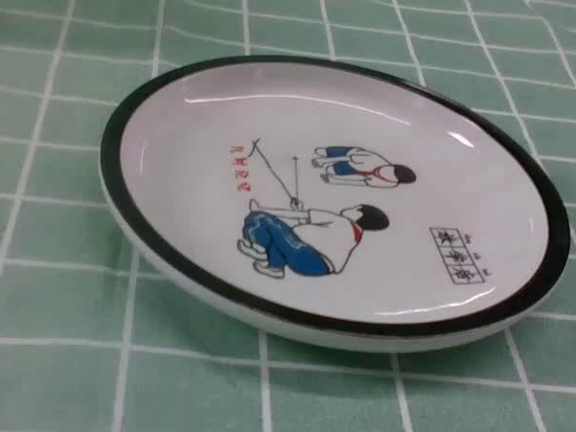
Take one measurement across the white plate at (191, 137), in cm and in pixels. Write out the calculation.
True size ≈ 18.9 cm
Edge pixels: (99, 150), (567, 259)
Size in the image = sqrt((567 - 99)^2 + (259 - 150)^2) = 481 px
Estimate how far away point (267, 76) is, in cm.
41.7
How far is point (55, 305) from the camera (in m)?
0.307
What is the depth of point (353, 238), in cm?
35.7
